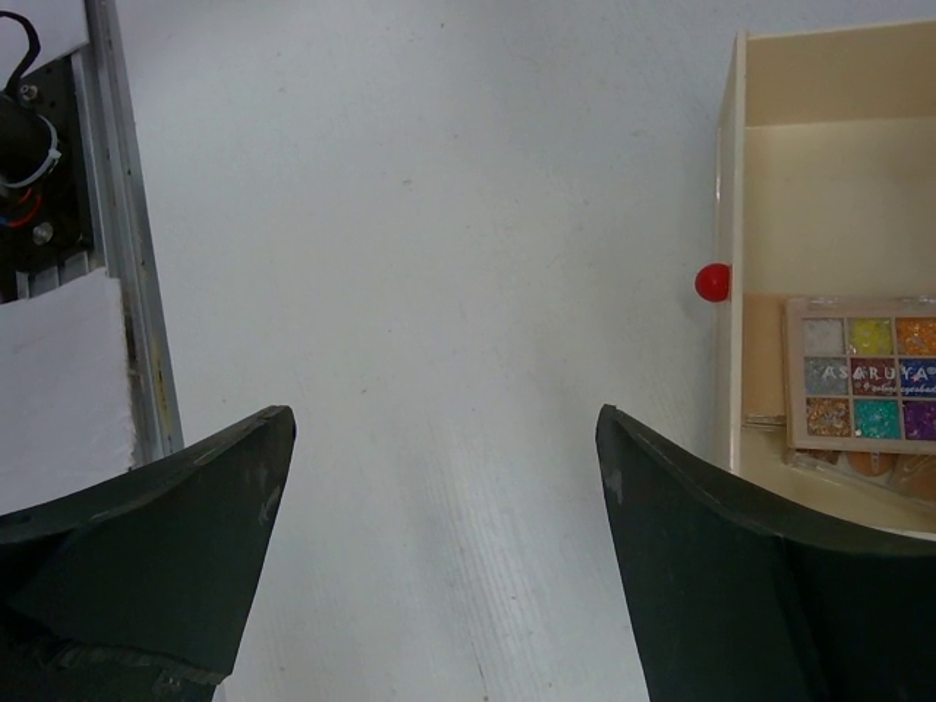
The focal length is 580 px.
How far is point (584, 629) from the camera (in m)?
0.294
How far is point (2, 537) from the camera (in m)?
0.066
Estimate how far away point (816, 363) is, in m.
0.264
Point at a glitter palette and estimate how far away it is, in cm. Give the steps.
Pixel: (859, 354)
Endpoints: (860, 300), (860, 451)
Size in pixels = 451 - 300 = 151 px
True size ≈ 7.0 cm
Depth = focal length · true size / size in pixels = 580 · 7.0 / 151 = 26.9 cm
